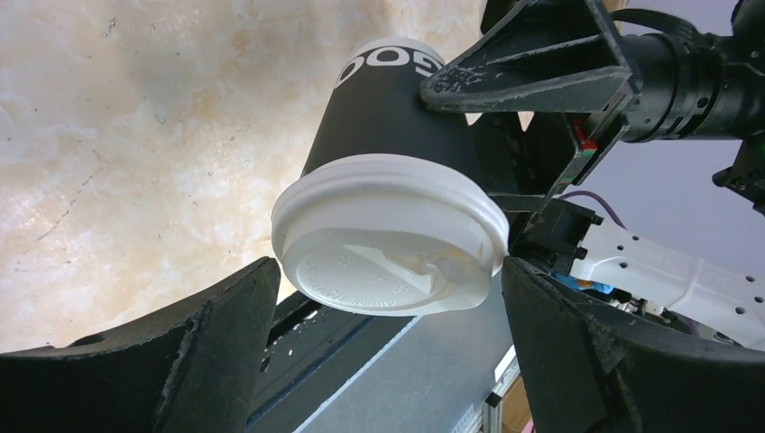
A gripper closing on the lid at <391, 229> needs an opening of about 86 mm.
Looking through the camera, the lid at <391, 229> is about 125 mm away.
